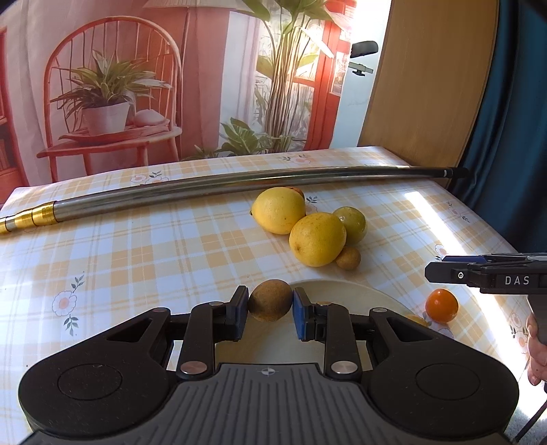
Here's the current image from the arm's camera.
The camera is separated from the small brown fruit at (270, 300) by 12.8 cm.
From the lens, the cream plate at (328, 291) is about 21.0 cm away.
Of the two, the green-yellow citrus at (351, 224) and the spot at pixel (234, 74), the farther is the spot at pixel (234, 74).
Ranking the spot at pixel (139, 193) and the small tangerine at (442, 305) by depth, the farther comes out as the spot at pixel (139, 193).
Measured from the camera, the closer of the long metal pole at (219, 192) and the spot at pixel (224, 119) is the long metal pole at (219, 192).
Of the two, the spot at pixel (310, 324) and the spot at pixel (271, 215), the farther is the spot at pixel (271, 215).
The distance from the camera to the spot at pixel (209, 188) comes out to 32.7 cm.
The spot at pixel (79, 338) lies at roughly 16.1 cm from the camera.
